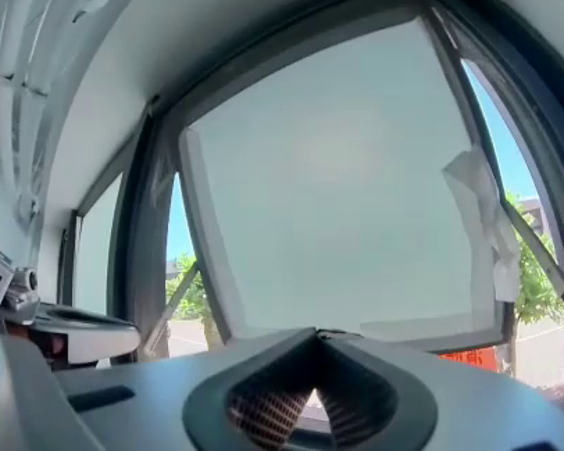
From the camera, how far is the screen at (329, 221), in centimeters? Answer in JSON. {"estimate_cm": 46.8}
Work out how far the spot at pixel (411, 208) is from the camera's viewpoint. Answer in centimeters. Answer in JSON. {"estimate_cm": 37.6}
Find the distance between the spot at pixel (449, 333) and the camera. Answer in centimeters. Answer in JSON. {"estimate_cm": 34.8}
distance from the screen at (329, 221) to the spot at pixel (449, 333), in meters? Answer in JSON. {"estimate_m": 0.384}
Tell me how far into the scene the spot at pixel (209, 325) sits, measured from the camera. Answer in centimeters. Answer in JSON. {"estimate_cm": 66.3}
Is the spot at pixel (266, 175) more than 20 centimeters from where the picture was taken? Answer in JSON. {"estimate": true}
